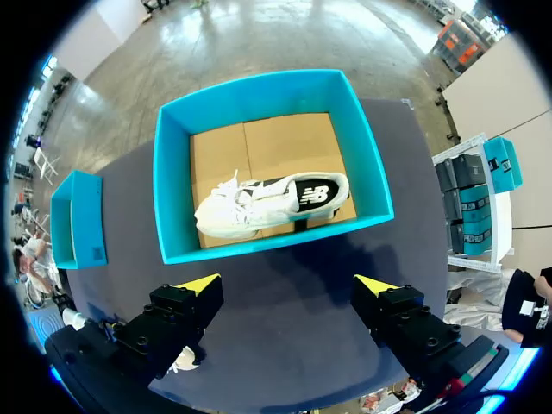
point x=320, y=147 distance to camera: 393 mm
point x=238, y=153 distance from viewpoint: 385 mm
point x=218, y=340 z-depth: 355 mm
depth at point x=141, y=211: 372 mm
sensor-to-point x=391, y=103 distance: 421 mm
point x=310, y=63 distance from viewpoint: 1292 mm
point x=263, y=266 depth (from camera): 375 mm
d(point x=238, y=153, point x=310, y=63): 1606 mm
